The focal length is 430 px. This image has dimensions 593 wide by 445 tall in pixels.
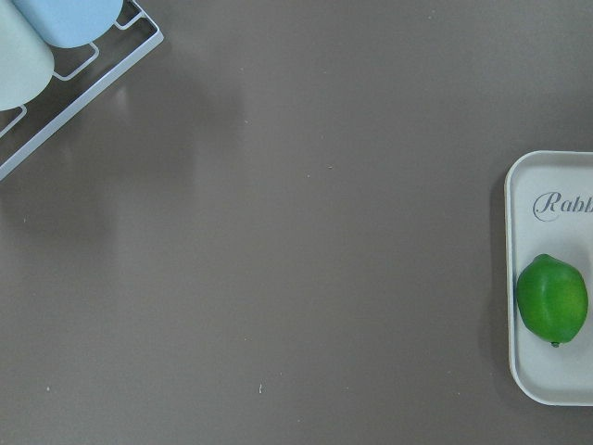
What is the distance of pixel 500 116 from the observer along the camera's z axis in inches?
15.96

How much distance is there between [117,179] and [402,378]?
31.5cm

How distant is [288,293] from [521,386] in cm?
21.2

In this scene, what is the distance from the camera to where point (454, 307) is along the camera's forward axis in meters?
0.384

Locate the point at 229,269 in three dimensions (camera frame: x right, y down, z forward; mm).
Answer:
(-61, 40, 390)

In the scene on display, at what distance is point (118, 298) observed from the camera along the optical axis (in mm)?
387

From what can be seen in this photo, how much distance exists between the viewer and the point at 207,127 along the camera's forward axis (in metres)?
0.406

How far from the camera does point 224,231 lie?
0.394 meters

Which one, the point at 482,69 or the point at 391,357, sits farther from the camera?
the point at 482,69

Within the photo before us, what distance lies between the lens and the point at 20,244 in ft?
1.293

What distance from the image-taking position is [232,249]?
39.2 centimetres

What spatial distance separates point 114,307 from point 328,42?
31.8 centimetres

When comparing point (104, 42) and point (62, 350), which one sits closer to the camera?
point (62, 350)

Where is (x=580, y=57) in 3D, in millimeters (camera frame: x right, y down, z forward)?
(273, -161, 412)

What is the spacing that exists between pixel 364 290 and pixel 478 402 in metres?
0.137

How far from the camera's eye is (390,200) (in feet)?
1.300

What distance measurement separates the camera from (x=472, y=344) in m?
0.380

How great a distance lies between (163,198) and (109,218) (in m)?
0.052

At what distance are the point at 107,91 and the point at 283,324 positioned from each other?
0.276m

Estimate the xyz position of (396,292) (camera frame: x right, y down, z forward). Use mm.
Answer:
(89, 60, 386)

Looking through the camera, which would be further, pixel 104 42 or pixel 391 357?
pixel 104 42
